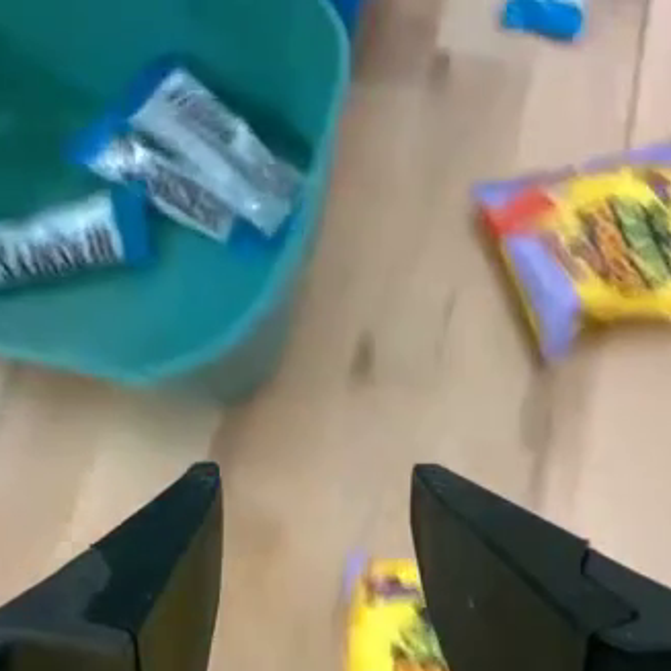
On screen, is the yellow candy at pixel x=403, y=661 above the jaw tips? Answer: No.
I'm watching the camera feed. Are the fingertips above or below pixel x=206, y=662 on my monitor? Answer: In the photo, the fingertips are above pixel x=206, y=662.
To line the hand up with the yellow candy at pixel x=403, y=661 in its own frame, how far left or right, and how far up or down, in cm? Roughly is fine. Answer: It's 3 centimetres to the right and 10 centimetres down in the gripper's frame.
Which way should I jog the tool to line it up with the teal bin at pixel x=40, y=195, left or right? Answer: Left.
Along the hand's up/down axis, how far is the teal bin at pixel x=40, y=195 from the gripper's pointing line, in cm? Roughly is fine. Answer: Estimate: 3 centimetres up.
